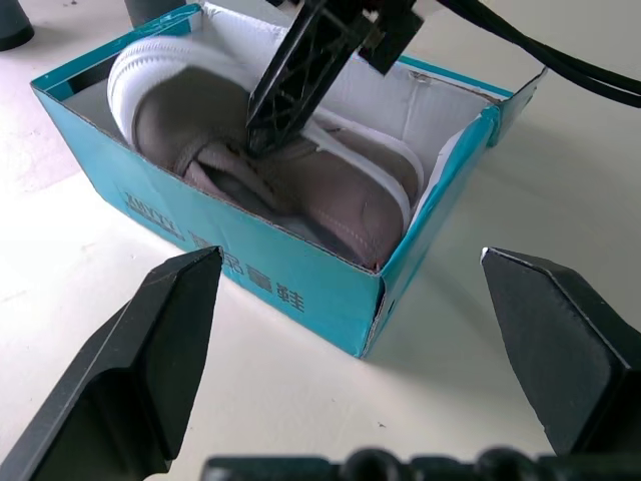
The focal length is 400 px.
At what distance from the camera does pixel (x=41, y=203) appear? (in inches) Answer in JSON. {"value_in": 10.3}
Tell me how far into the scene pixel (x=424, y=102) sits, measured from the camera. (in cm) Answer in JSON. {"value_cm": 23.7}
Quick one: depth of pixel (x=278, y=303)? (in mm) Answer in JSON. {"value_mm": 207}
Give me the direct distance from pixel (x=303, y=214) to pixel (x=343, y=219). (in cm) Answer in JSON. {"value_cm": 2.0}
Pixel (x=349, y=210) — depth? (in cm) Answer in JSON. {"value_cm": 19.4}
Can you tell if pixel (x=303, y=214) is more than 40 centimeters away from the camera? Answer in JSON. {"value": false}
